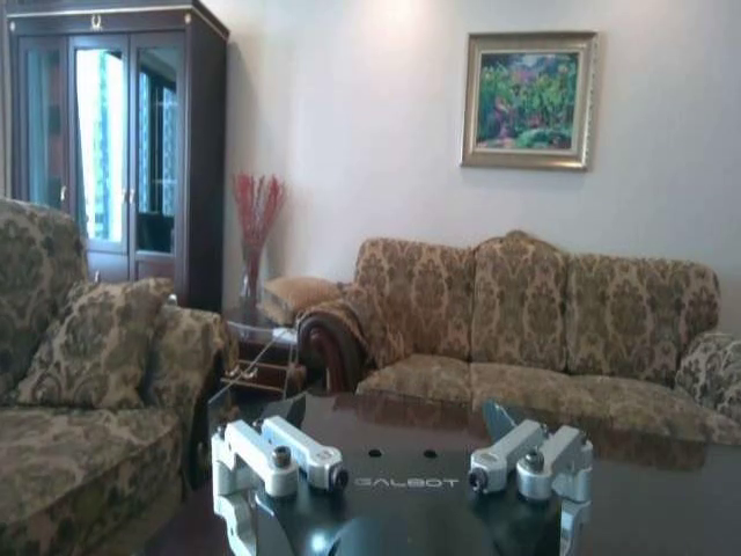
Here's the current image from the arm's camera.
is the gilt-framed landscape painting at (530, 80) thinner than 1.1 feet across
Write 1 for yes and 0 for no.
Answer:
0
